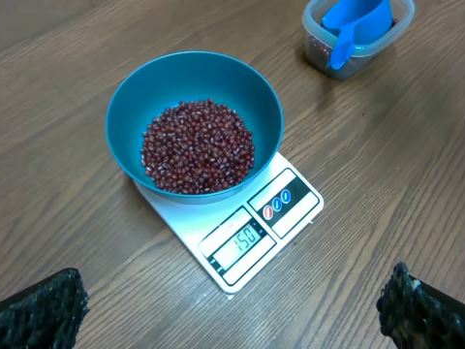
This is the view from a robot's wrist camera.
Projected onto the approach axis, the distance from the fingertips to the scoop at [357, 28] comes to 15 in.
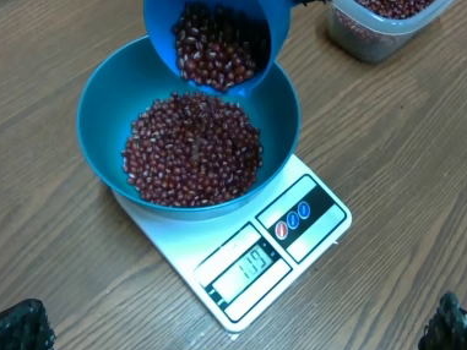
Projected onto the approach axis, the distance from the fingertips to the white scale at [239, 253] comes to 8 in.
